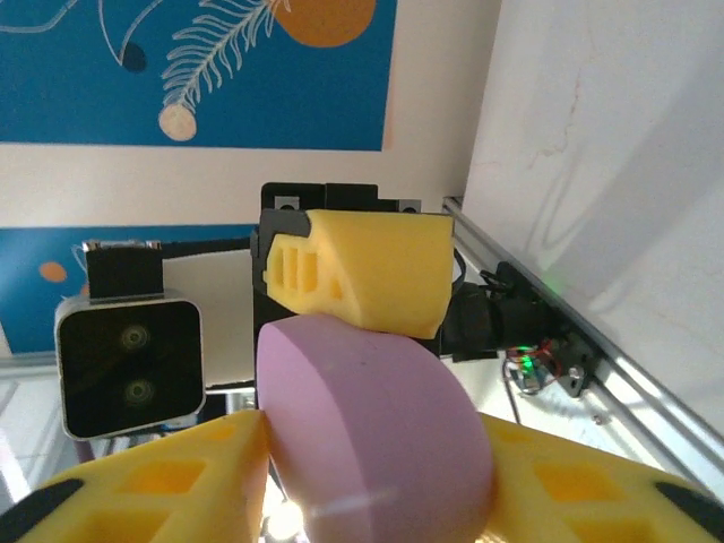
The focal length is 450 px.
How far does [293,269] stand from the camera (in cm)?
11.2

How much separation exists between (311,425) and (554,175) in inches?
19.93

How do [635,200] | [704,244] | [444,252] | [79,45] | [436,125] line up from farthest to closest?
[436,125]
[79,45]
[635,200]
[704,244]
[444,252]

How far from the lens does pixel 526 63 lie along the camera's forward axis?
1.778ft

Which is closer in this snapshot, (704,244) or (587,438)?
(704,244)

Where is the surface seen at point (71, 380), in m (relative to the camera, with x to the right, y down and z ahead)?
(-0.084, 0.032, 0.129)

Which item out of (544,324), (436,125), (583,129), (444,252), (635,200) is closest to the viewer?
(444,252)

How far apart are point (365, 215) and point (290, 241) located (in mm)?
23

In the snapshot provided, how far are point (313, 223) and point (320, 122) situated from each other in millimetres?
611

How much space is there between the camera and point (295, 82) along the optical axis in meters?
0.634

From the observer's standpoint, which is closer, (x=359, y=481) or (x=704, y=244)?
(x=359, y=481)

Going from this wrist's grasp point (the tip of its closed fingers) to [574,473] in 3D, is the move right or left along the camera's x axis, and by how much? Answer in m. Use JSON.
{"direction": "right", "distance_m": 0.032}

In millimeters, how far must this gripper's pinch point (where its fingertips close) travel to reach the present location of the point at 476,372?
643

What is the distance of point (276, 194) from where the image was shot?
6.37 inches

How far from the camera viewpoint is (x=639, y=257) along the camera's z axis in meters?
0.397

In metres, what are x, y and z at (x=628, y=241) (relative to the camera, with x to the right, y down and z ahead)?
(0.249, -0.028, 0.408)

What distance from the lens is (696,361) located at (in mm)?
349

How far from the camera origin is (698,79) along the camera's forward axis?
1.112 feet

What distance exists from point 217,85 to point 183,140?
0.094 m

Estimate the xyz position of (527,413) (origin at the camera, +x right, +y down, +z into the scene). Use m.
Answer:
(0.218, 0.184, 0.573)

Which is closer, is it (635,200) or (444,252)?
(444,252)

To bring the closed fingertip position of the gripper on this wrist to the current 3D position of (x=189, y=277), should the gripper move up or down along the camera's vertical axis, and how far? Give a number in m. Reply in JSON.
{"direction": "up", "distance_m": 0.031}

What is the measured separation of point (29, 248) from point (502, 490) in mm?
810

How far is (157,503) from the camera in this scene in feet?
0.190

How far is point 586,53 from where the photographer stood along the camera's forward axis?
0.448 metres

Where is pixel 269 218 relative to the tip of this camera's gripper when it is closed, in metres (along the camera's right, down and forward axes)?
(-0.026, -0.048, 0.030)

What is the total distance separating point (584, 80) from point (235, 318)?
17.83 inches
